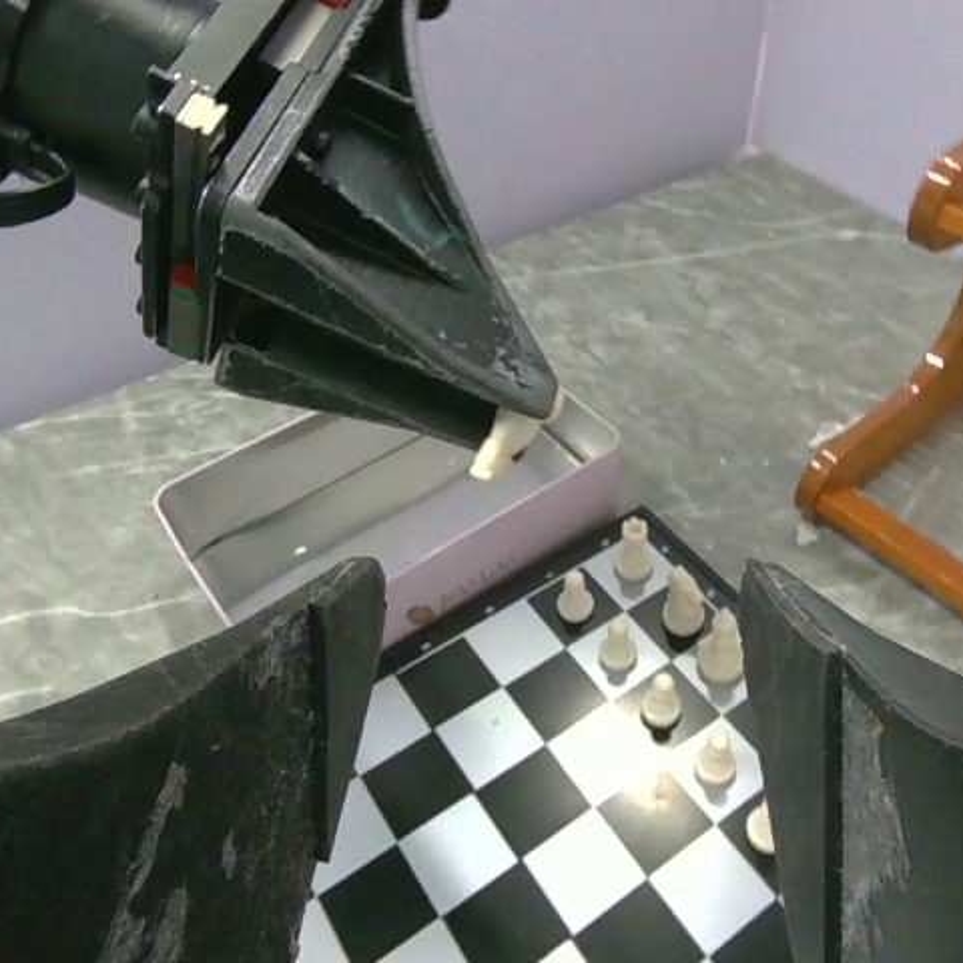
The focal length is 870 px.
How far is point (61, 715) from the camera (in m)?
0.082
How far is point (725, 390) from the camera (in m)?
0.508
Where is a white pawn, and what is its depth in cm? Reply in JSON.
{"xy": [572, 600], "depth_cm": 37.5}
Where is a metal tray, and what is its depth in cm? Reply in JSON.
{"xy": [336, 490], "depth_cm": 45.3}
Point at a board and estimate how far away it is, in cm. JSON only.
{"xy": [536, 843], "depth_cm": 31.1}
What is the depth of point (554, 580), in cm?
39.3
